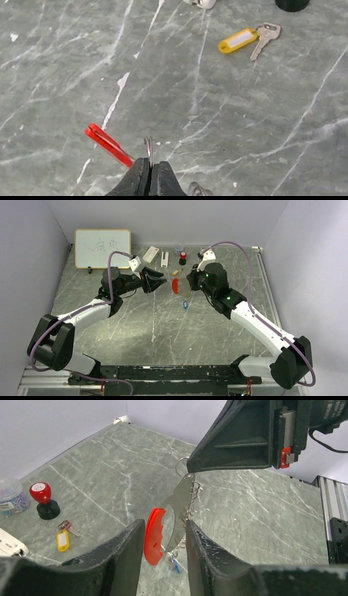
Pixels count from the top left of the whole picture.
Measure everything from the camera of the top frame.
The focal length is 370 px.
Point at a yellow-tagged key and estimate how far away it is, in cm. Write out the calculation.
Location: (248, 42)
Edges: (219, 49), (257, 31)
Size in the image = √((257 − 219)² + (49 − 31)²) = 42 px
Physical size ≈ 4.9 cm
Depth = focal length × physical size ÷ size in the image = 370 × 4.9 ÷ 42 = 43.2 cm
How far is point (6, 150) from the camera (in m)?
0.441
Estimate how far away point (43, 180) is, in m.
0.418
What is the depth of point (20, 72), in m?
0.476
